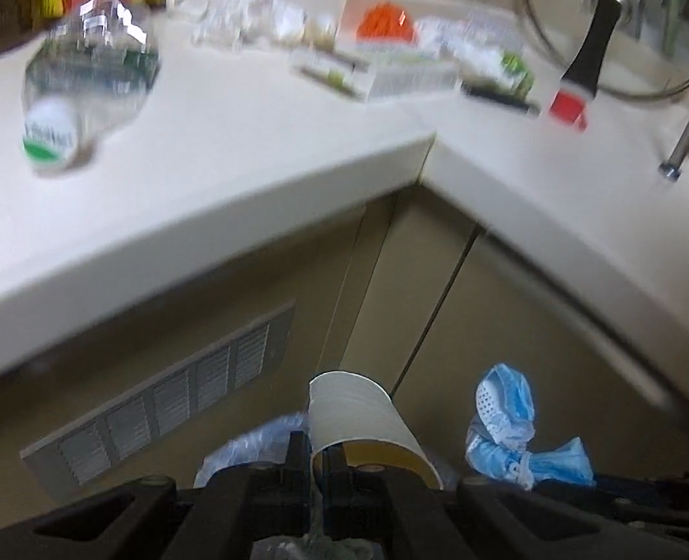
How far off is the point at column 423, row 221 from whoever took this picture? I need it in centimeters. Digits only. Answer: 39
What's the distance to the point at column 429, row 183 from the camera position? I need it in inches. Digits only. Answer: 14
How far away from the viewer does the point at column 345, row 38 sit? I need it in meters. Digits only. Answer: 0.49
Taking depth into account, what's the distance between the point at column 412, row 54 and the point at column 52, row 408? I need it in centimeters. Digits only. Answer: 39
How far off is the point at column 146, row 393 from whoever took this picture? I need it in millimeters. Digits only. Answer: 297
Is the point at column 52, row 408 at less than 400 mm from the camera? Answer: Yes
